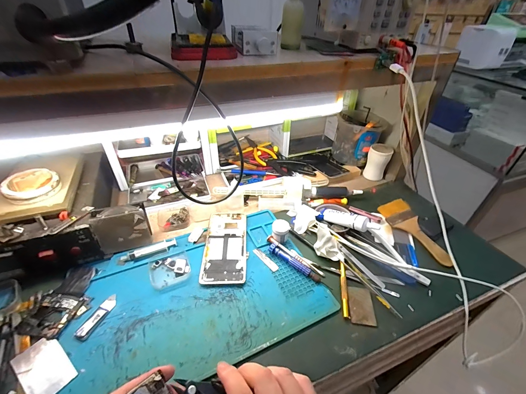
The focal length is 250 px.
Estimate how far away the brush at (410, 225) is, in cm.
51.2
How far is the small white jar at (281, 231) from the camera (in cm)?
47.8
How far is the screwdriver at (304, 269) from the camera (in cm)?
43.7
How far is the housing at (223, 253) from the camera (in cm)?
47.2
